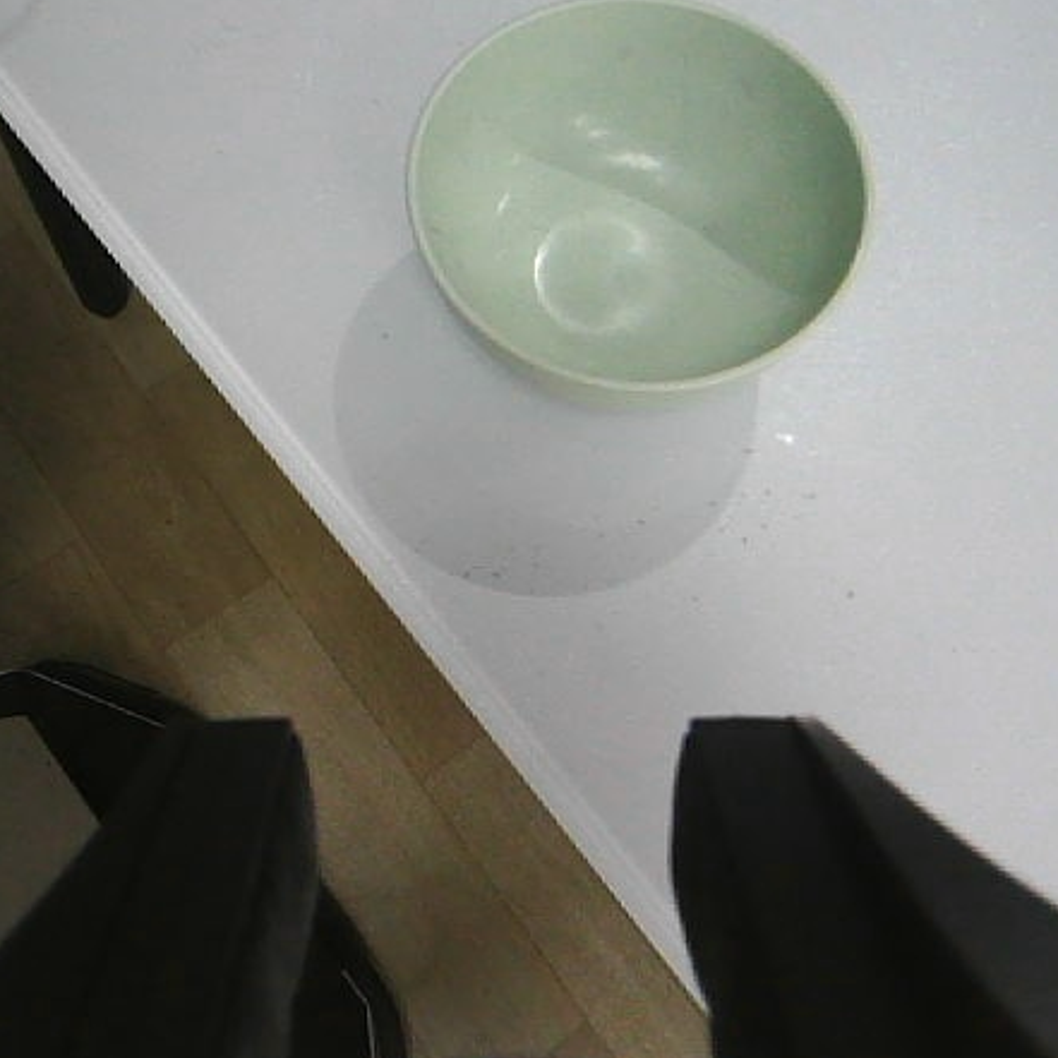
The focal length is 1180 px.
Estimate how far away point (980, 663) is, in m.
0.359
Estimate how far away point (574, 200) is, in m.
0.391
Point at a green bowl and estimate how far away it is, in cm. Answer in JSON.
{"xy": [641, 195], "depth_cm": 39.2}
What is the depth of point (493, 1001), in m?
1.052
